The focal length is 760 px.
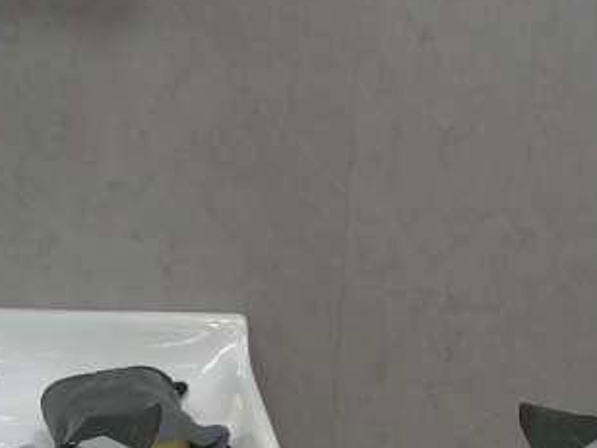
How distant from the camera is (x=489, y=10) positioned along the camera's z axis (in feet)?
2.29

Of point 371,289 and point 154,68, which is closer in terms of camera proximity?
point 154,68

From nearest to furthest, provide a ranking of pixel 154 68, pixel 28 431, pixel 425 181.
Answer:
1. pixel 28 431
2. pixel 154 68
3. pixel 425 181

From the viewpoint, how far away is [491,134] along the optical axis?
0.71 meters

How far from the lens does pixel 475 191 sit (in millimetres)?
714

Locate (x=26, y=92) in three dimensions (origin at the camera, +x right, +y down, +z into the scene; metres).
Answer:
(-0.229, -0.111, 0.640)

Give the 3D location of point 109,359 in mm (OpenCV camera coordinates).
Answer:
(-160, 115, 639)

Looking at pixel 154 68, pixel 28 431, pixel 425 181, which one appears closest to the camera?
pixel 28 431

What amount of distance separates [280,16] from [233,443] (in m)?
0.37

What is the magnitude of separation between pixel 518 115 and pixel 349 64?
6.62 inches

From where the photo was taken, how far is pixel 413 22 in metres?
0.69

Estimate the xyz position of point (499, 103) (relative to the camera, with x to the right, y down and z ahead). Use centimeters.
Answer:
(18.7, -11.2, 70.8)

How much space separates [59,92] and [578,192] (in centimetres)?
48.7

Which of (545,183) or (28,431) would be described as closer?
(28,431)

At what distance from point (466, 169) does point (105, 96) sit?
33.2cm

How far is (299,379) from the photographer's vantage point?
0.71 m

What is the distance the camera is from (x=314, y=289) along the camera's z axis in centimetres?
70.0

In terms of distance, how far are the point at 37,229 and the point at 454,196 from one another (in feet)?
1.23

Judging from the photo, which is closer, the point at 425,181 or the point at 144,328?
the point at 144,328

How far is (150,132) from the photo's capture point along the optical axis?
66.0 centimetres

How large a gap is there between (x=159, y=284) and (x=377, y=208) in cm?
20.9

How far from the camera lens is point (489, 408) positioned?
74.0 centimetres

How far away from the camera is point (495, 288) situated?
727 mm
